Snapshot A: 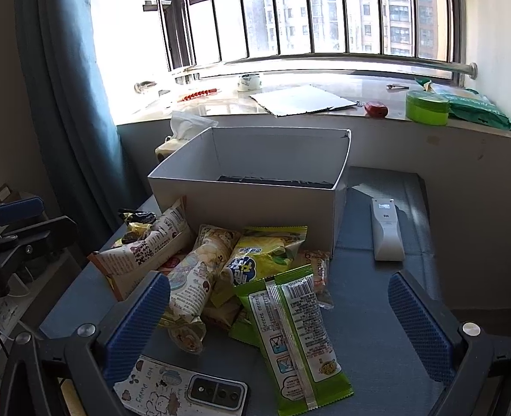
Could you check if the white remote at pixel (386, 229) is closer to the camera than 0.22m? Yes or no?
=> no
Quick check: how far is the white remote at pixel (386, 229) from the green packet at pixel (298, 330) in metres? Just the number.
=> 0.216
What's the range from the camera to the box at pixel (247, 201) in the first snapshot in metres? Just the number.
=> 0.354
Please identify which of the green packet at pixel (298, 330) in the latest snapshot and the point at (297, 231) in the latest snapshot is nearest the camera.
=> green packet at pixel (298, 330) in the latest snapshot
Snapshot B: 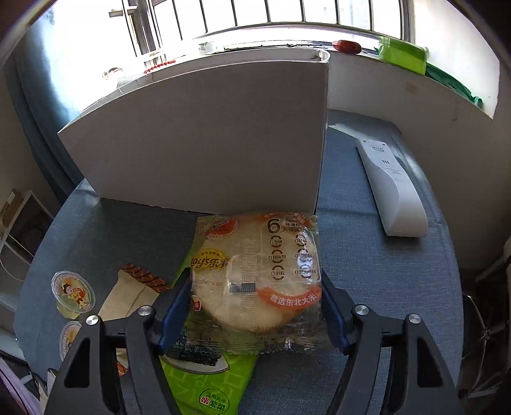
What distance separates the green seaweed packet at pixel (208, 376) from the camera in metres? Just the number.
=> 0.082
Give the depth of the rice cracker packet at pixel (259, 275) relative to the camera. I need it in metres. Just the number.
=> 0.098
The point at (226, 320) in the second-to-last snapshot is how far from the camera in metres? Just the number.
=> 0.296
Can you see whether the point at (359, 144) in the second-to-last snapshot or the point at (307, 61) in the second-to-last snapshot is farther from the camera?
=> point at (307, 61) in the second-to-last snapshot
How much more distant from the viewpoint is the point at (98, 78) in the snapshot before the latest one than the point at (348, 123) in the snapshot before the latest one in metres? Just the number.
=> 0.094
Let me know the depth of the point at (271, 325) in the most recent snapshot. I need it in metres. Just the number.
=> 0.084
